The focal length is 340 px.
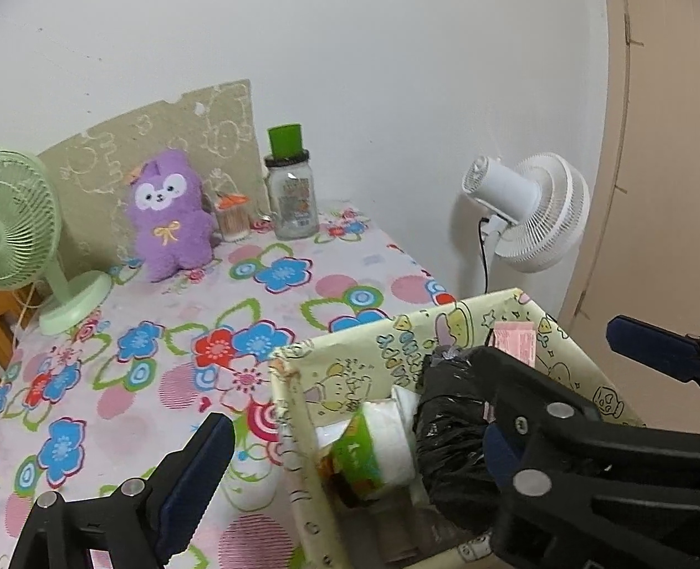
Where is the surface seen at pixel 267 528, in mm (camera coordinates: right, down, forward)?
(-60, 170, 191)

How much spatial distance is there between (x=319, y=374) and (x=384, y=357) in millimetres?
45

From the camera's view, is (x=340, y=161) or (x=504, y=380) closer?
(x=504, y=380)

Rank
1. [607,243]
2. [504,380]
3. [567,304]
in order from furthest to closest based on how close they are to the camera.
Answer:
[567,304]
[607,243]
[504,380]

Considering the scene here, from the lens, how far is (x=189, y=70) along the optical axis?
1.527ft

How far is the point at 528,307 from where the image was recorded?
230mm

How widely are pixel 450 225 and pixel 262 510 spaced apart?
79.1 centimetres

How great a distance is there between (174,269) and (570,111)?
1.106 metres

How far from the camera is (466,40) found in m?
0.596

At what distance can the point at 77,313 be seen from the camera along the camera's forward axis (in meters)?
0.428

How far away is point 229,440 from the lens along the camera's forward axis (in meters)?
0.098

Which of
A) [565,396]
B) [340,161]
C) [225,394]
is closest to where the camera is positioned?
[565,396]

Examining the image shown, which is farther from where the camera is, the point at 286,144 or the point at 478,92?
the point at 478,92

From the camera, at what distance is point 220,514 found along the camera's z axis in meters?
0.200

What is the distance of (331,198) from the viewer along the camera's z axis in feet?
2.300

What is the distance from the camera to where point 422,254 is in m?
0.866

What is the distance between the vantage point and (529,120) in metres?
0.757

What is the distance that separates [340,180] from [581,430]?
68.2 centimetres

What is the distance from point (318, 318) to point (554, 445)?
335 mm

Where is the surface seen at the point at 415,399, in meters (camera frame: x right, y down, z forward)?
(0.043, 0.074, 0.210)

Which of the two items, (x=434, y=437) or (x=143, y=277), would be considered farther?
(x=143, y=277)

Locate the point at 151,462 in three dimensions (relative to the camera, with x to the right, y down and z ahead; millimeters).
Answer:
(-180, 152, 235)

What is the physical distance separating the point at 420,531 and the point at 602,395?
5.50 inches
